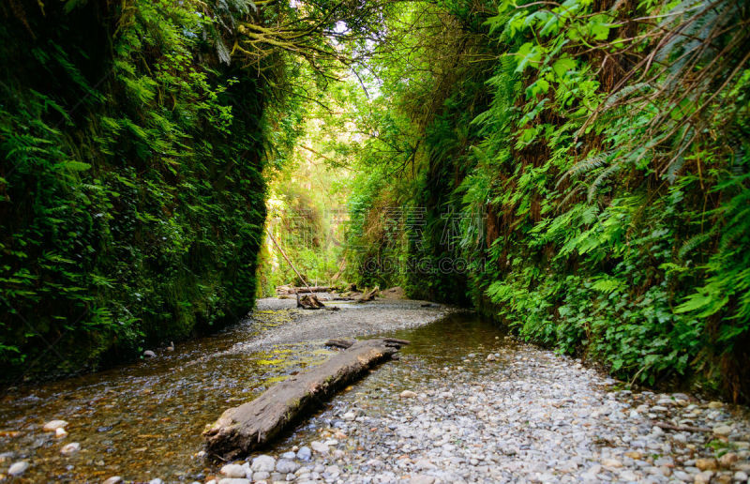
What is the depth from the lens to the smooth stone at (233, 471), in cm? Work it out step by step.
Edges: (219, 471), (246, 471)
Physical size across the line of sight ≈ 16.3 cm
Apparent size = 246 - 219 = 27 px
Focal length ≈ 330 px
Distance = focal length × physical size / apparent size = 330 × 16.3 / 27 = 199.2 cm
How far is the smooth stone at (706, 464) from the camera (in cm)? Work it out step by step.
Edges: (695, 465), (717, 463)
Physical size across the line of sight ≈ 11.9 cm
Apparent size = √((717 - 695)² + (465 - 463)²) = 22 px
Distance = focal length × physical size / apparent size = 330 × 11.9 / 22 = 178.5 cm
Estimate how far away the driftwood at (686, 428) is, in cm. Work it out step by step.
Edges: (654, 424), (712, 431)
Physical size across the line of sight ≈ 37.4 cm
Apparent size = √((712 - 654)² + (431 - 424)²) = 58 px
Distance = focal length × physical size / apparent size = 330 × 37.4 / 58 = 212.8 cm
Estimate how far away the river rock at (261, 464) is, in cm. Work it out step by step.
Edges: (251, 463), (275, 463)
Physical size across the line of sight ≈ 15.5 cm
Apparent size = 275 - 251 = 24 px
Distance = focal length × physical size / apparent size = 330 × 15.5 / 24 = 213.1 cm
